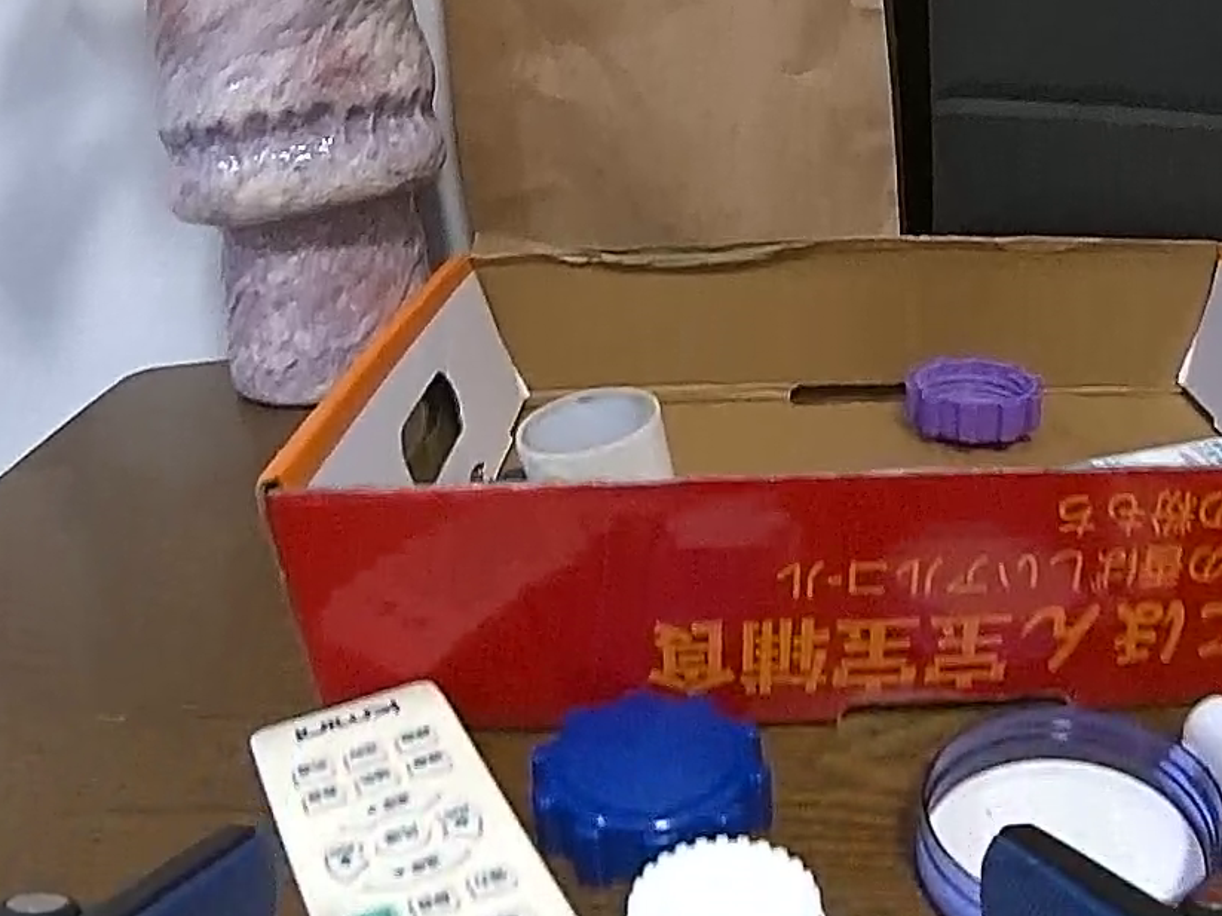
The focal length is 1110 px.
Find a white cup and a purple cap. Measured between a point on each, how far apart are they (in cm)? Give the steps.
White cup: pixel (600, 432), depth: about 34.9 cm
Purple cap: pixel (979, 404), depth: about 39.7 cm
Gap across the image: about 14.1 cm
Depth gap = 39.7 - 34.9 = 4.8 cm
Straight-line distance = sqrt(gap across the image^2 + depth gap^2) = sqrt(14.1^2 + 4.8^2) = 14.9 cm
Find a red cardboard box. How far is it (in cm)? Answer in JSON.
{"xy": [823, 558], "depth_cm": 24.5}
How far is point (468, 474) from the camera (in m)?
0.386
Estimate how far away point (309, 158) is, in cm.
44.0
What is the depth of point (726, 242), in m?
0.484
